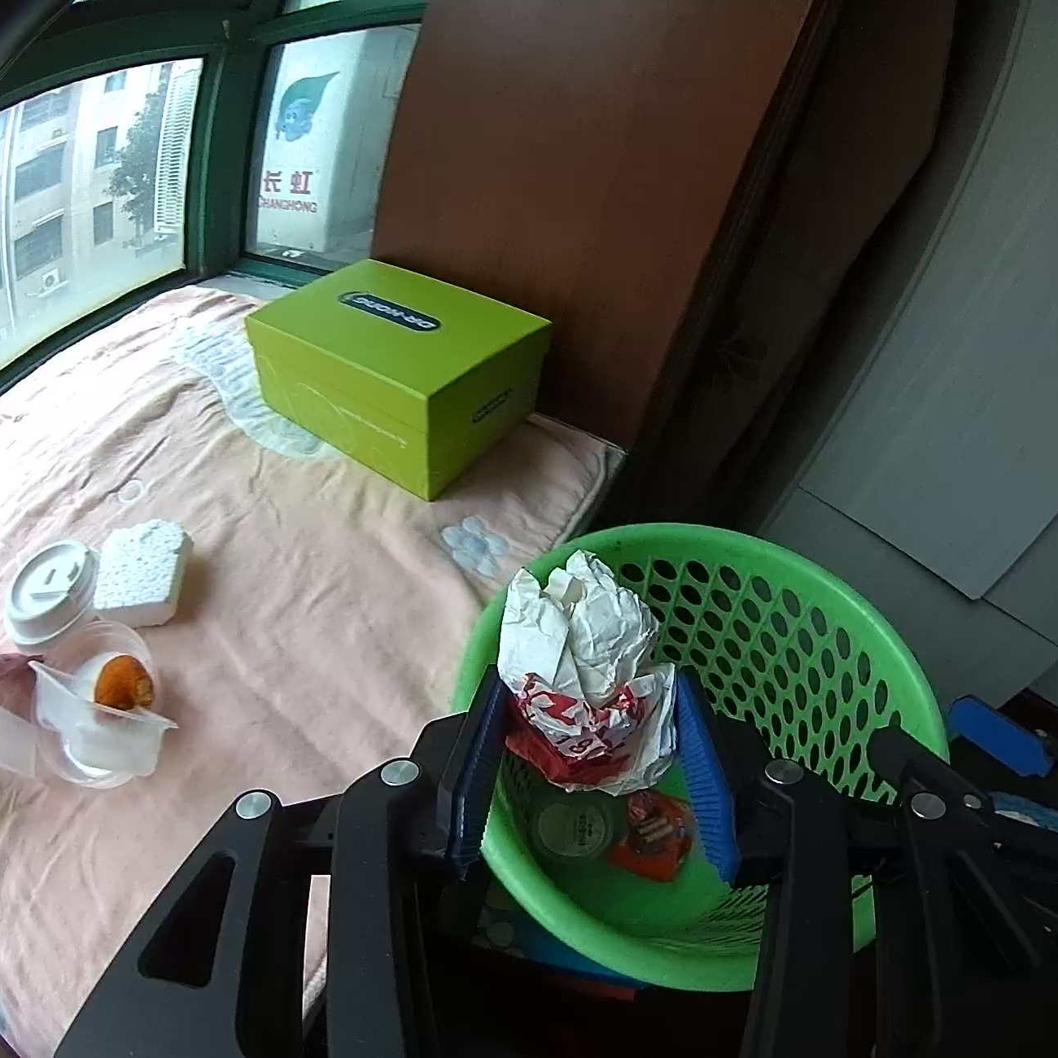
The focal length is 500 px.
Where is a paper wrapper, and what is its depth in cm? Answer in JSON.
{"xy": [594, 718], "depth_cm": 10.5}
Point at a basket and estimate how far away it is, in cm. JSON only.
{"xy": [789, 652], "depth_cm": 33.5}
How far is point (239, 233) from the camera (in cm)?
53.7
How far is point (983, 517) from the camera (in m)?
0.528
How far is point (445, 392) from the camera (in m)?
0.274
